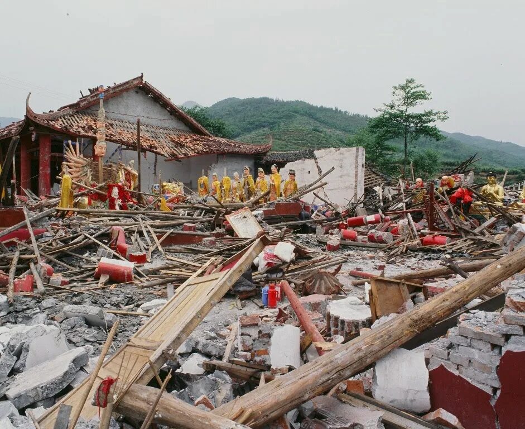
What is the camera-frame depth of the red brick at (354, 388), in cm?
308.4
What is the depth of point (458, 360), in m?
2.93
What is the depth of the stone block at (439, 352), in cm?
304.7
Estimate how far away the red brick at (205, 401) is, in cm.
281.1
